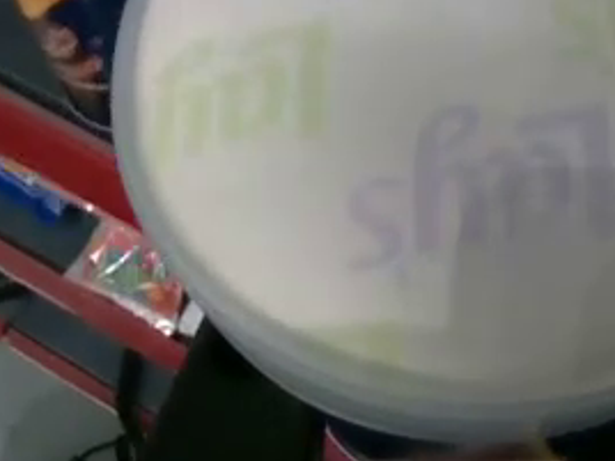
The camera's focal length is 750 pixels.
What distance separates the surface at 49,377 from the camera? Approximately 47.1 in.
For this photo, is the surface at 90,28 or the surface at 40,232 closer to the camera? The closer one is the surface at 90,28.
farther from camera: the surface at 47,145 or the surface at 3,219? It's the surface at 3,219.
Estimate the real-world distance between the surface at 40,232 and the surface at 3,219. About 1.8 in apart.
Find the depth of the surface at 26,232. The surface at 26,232 sits about 31.3 in away.
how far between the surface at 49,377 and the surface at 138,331 Roughly 19.9 in.
